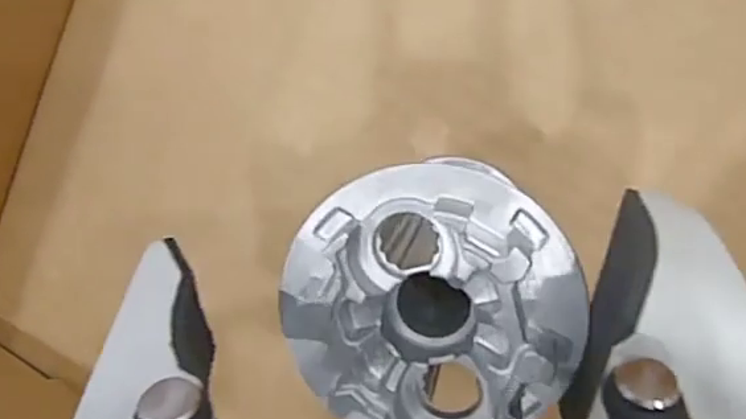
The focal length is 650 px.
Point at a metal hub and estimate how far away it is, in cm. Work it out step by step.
Position in the image: (430, 323)
Edge pixels: (327, 200), (541, 414)
Size in the image = sqrt((541 - 327)^2 + (414 - 200)^2) = 303 px
Real size: about 5.3 cm
Depth = focal length * real size / size in the image = 650 * 5.3 / 303 = 11.4 cm
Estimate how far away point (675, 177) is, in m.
0.159
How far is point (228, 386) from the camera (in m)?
0.194
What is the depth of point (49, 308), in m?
0.197
